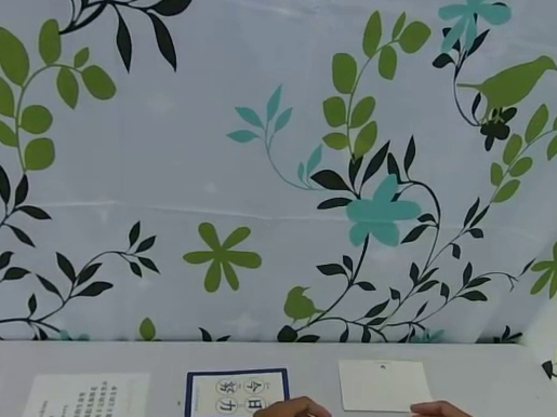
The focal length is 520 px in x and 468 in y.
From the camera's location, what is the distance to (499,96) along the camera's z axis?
592mm

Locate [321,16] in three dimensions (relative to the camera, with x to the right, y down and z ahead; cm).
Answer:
(4.5, -21.0, 52.5)

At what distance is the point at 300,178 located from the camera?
0.64 m

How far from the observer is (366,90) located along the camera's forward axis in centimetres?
58.2

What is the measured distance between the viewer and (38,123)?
58.2cm

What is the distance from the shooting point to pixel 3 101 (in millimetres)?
560

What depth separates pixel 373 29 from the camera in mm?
536

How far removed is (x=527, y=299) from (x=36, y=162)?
773mm

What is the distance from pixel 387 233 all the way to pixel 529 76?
285 millimetres

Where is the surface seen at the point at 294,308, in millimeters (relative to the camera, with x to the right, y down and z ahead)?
(25, 170, 792)

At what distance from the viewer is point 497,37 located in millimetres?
547

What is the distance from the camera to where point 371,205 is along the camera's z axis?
0.69m

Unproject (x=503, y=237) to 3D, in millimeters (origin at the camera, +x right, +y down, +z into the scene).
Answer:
(337, 48, 742)

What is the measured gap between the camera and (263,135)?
1.986 feet

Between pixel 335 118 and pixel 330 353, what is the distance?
0.43 meters

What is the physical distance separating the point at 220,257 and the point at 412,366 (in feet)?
1.22
